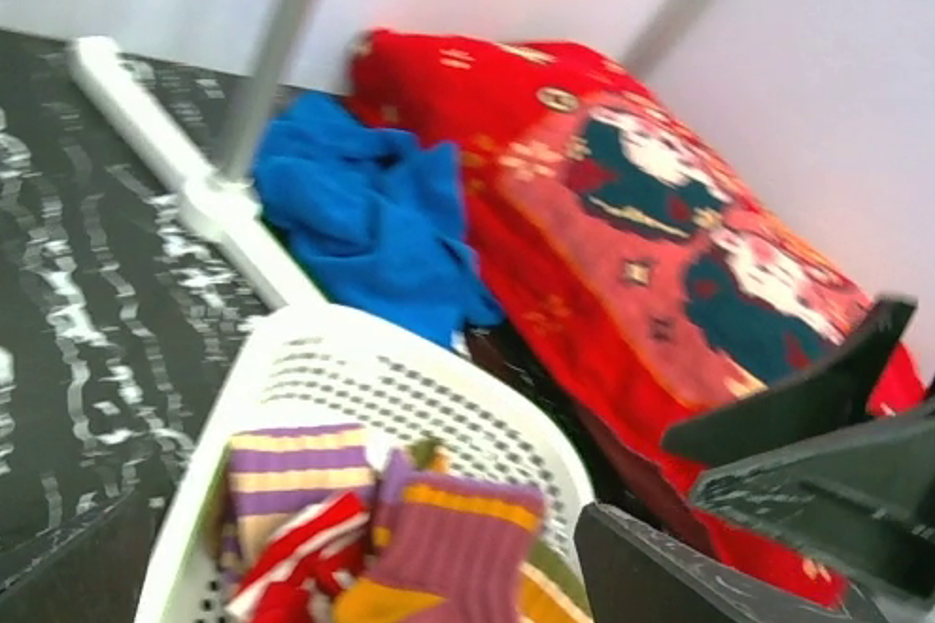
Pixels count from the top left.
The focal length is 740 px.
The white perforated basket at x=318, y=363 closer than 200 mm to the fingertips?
No.
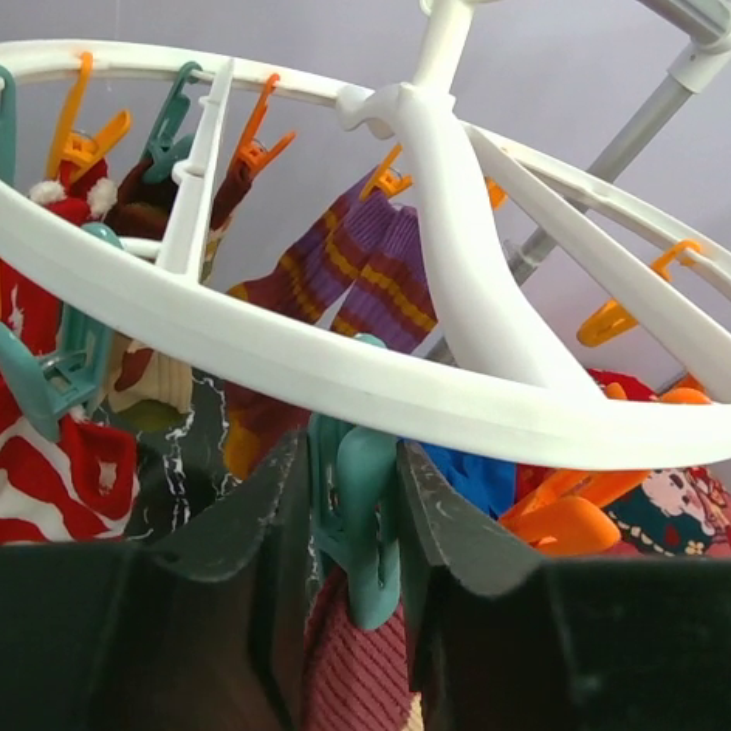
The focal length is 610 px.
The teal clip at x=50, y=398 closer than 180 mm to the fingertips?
Yes.
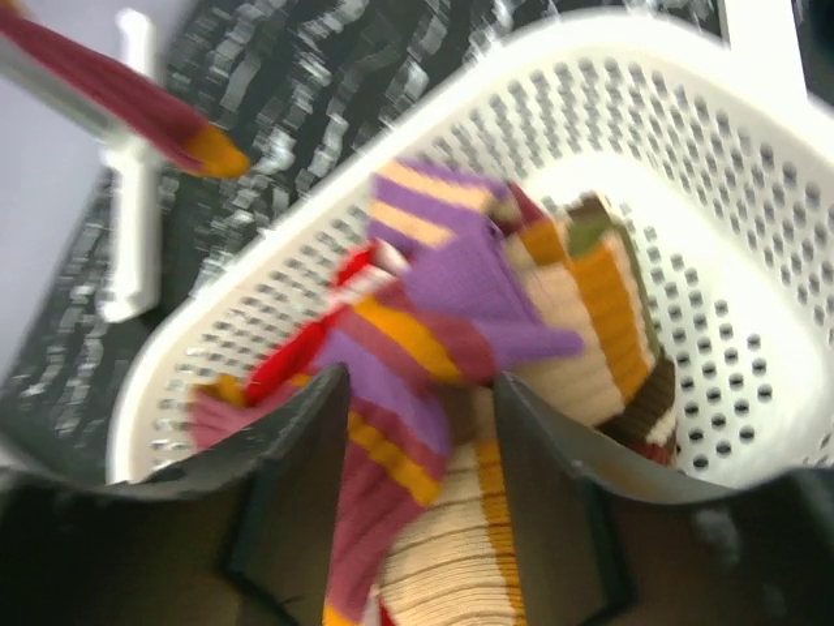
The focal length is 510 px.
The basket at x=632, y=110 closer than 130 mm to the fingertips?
No.
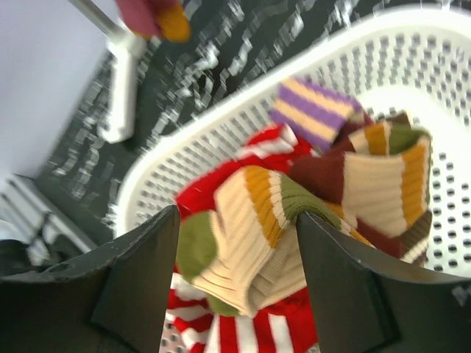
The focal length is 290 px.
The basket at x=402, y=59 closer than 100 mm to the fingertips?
No.
